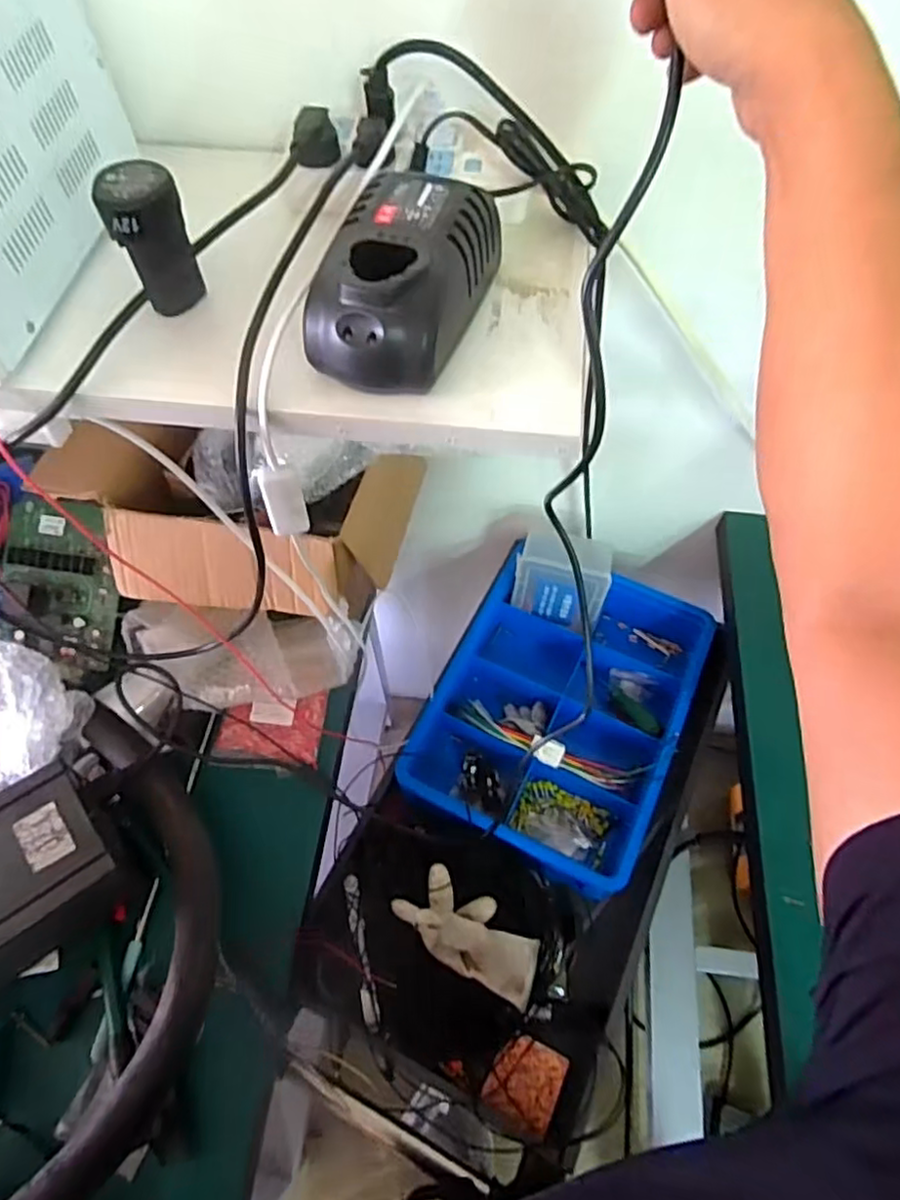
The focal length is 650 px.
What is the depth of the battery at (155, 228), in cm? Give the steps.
Opposite edges: (116, 162), (187, 312)
Real size: about 10.7 cm
Size in the image = sqrt((187 - 116)^2 + (312 - 162)^2) = 166 px
Depth = focal length * real size / size in the image = 650 * 10.7 / 166 = 41.9 cm
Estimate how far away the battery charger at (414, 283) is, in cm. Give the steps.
Opposite edges: (452, 179), (348, 387)
Real size: about 14.3 cm
Size in the image = sqrt((452 - 348)^2 + (387 - 179)^2) = 233 px
Depth = focal length * real size / size in the image = 650 * 14.3 / 233 = 39.9 cm
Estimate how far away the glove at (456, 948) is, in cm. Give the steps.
Opposite edges: (391, 900), (530, 995)
Real size: about 18.4 cm
Size in the image = sqrt((530 - 391)^2 + (995 - 900)^2) = 168 px
Depth = focal length * real size / size in the image = 650 * 18.4 / 168 = 71.2 cm
